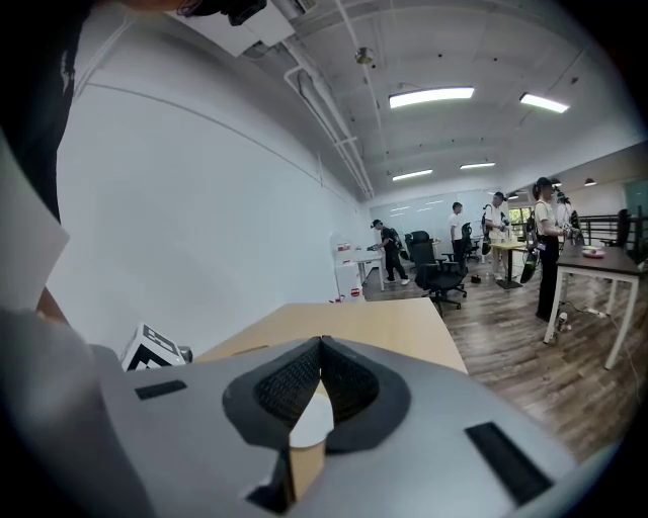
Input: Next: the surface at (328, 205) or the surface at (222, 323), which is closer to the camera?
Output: surface at (222, 323)
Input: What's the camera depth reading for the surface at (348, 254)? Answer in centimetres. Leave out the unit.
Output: 207
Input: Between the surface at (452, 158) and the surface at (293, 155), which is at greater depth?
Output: surface at (452, 158)
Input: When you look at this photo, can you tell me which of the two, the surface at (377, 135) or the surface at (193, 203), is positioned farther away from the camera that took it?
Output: surface at (377, 135)
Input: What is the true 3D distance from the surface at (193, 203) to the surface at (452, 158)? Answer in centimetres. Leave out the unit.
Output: 592
